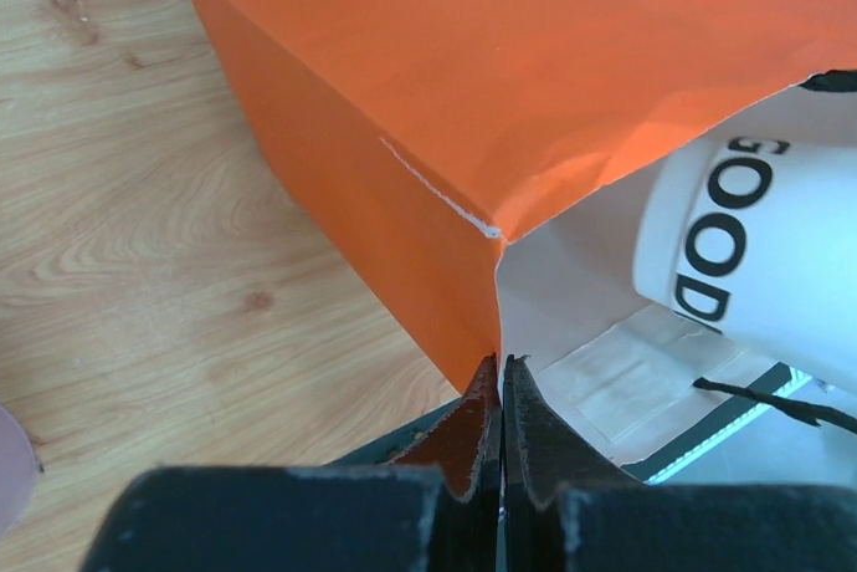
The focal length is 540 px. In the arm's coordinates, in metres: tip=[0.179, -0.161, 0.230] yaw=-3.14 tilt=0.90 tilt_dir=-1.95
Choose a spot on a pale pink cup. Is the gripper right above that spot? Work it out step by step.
Pale pink cup: at (4, 456)
Going straight down, the gripper lands at: (358, 304)
Error right in the image ≈ -0.180 m
Error up in the image ≈ -0.074 m
Image right, in the arm's axes = (cos(yaw), sin(yaw)) = (cos(-3.14), sin(-3.14)) = (-1.000, -0.002)
Image up, in the arm's axes = (-sin(yaw), cos(yaw)) = (0.002, -1.000)
Move = error right × image right + error up × image up = -0.180 × (-1.000, -0.002) + (-0.074) × (0.002, -1.000) = (0.180, 0.074) m
Goal = tip + move = (0.179, -0.161) + (0.180, 0.074) = (0.359, -0.087) m
Length of the move = √(0.180² + 0.074²) = 0.195 m
Lined up (within 0.02 m)? 0.195 ≥ 0.02, so no
